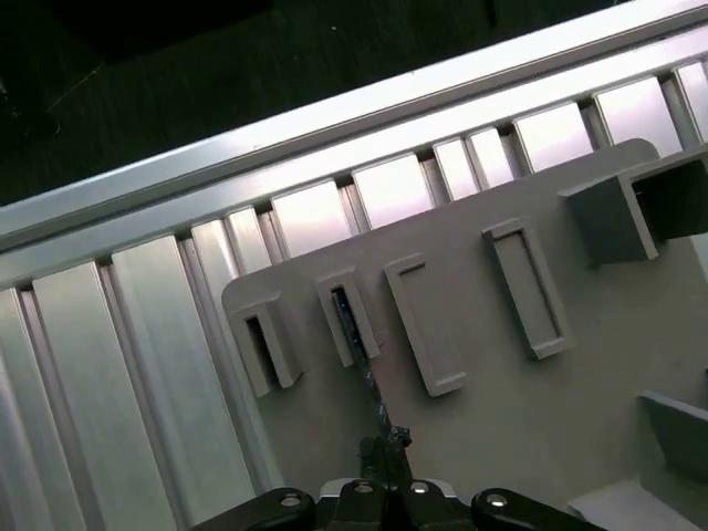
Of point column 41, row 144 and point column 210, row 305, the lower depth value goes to point column 210, row 305.
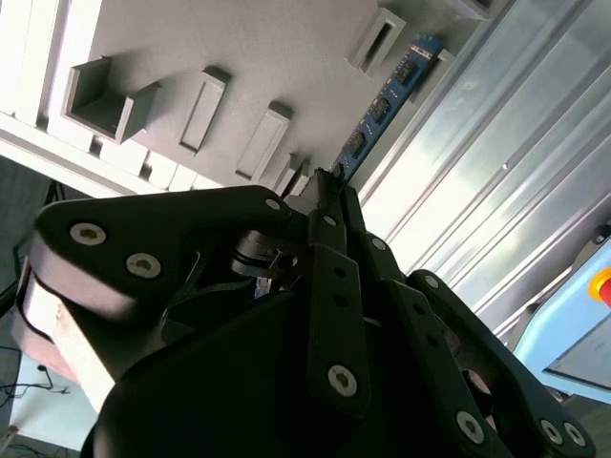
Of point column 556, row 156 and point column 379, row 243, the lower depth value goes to point column 379, row 243.
